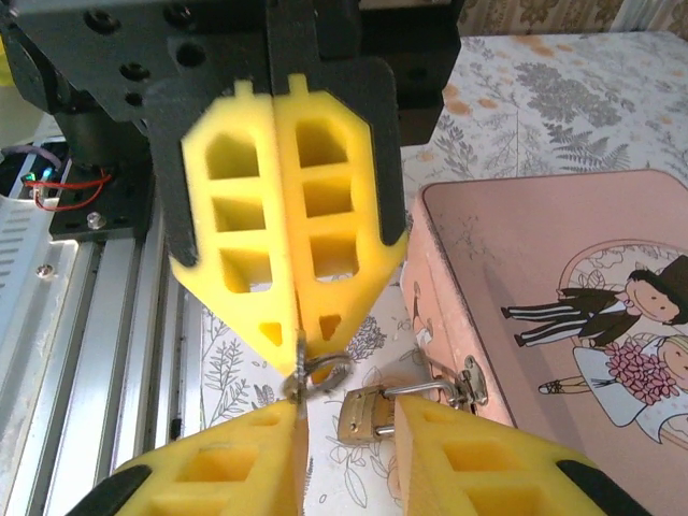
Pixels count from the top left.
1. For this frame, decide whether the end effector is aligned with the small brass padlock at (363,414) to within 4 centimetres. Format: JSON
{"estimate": false}
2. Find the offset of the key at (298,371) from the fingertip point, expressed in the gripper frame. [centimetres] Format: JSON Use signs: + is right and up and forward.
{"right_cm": -1.2, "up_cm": 1.2, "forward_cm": 0.1}
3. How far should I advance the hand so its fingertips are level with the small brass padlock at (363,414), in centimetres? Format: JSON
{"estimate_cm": 10.0}
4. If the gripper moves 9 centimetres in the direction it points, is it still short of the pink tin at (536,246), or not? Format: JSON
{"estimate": true}
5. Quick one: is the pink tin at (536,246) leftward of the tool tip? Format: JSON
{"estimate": false}
